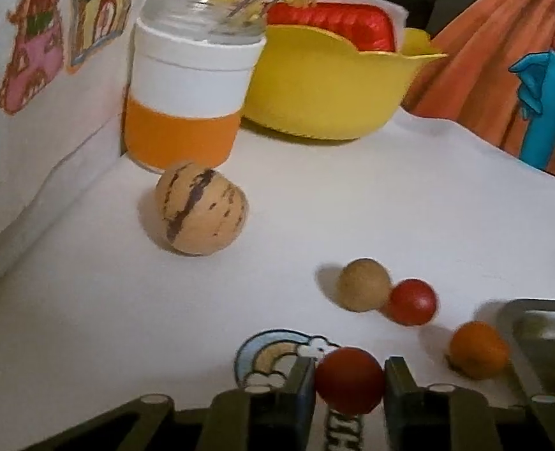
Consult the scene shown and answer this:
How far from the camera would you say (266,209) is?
297 mm

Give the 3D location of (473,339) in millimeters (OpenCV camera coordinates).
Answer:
(90, 53, 201)

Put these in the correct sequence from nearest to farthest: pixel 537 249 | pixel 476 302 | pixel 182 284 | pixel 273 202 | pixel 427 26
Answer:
pixel 182 284
pixel 476 302
pixel 273 202
pixel 537 249
pixel 427 26

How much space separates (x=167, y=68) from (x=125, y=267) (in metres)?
0.117

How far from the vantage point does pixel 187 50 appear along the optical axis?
0.254 m

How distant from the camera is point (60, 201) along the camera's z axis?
0.244m

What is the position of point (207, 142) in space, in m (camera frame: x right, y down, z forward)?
(-0.045, -0.052, 0.296)

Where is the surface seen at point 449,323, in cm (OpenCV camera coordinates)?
(9.2, 5.3, 24.1)

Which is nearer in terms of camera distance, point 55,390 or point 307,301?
point 55,390

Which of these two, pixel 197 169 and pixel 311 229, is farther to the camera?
pixel 311 229

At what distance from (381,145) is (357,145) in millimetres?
27

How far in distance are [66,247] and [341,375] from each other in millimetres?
157

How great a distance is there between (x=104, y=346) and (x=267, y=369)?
0.229 feet

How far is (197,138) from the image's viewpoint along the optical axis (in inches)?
11.47

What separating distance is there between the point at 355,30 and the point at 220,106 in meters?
0.136

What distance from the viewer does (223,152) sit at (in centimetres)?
31.7

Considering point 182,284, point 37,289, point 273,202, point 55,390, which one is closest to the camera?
point 55,390

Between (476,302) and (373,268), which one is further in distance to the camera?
(476,302)

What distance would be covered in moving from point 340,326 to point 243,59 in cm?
16.4

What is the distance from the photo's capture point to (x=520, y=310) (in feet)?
0.790

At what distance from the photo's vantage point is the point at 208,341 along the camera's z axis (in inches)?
7.84

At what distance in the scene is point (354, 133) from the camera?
0.385 metres

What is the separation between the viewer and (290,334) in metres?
0.213
